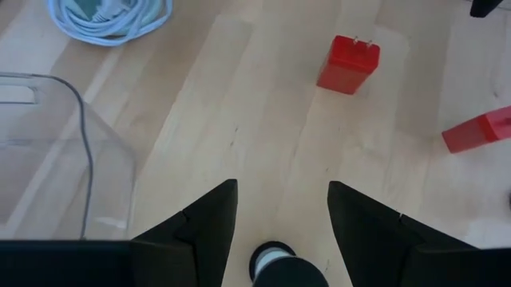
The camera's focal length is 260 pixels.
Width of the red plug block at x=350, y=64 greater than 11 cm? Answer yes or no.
no
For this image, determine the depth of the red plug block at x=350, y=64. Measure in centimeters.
24.5
